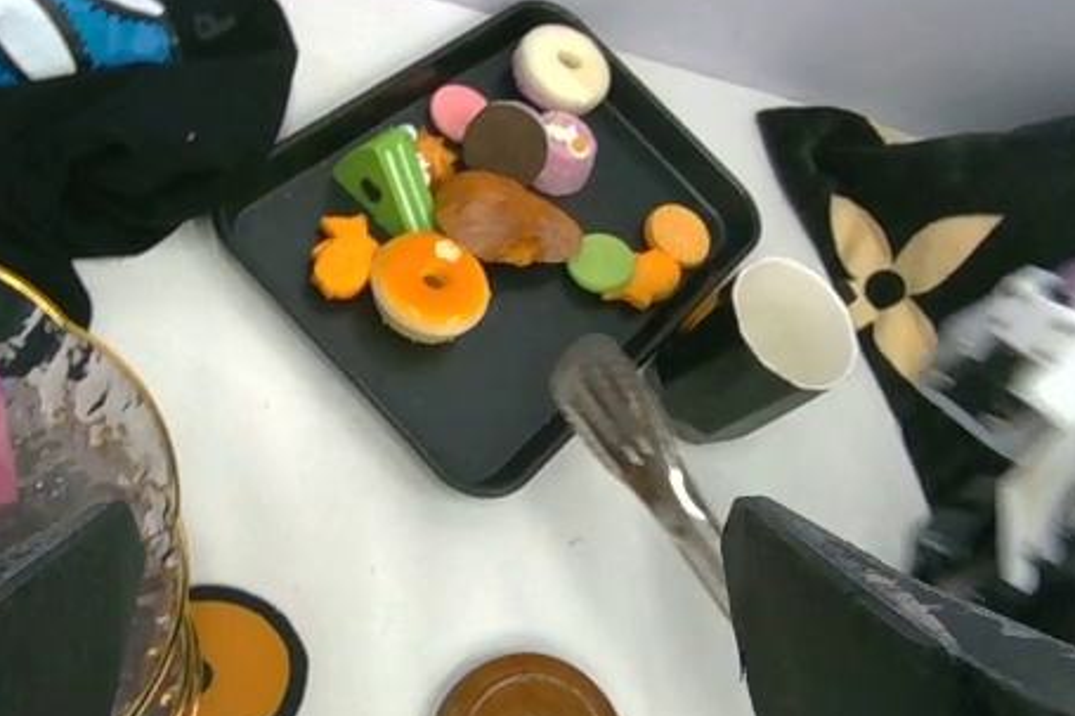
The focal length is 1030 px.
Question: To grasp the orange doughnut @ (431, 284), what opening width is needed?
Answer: roughly 6.6 centimeters

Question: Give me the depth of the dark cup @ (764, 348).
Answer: roughly 55.0 centimeters

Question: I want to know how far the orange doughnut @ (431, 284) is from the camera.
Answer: roughly 59.4 centimeters

